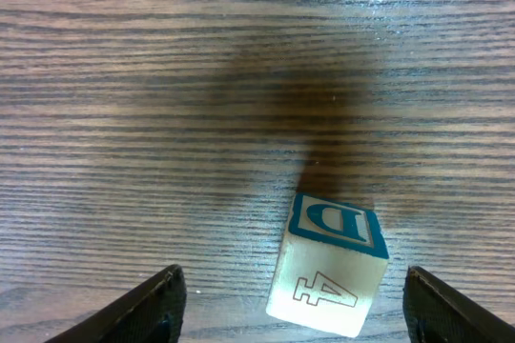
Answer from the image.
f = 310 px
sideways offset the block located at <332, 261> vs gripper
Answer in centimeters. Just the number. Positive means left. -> -1.1
